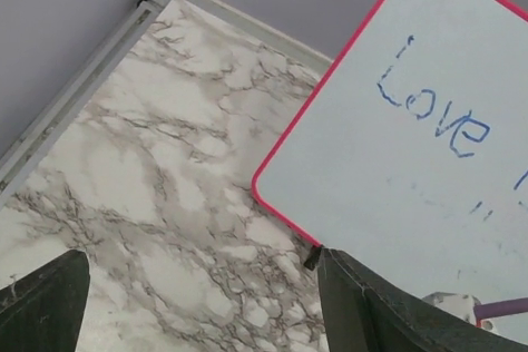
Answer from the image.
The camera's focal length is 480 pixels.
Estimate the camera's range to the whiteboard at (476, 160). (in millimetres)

Approx. 472 mm

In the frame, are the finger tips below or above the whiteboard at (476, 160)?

Below

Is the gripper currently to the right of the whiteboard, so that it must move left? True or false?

False

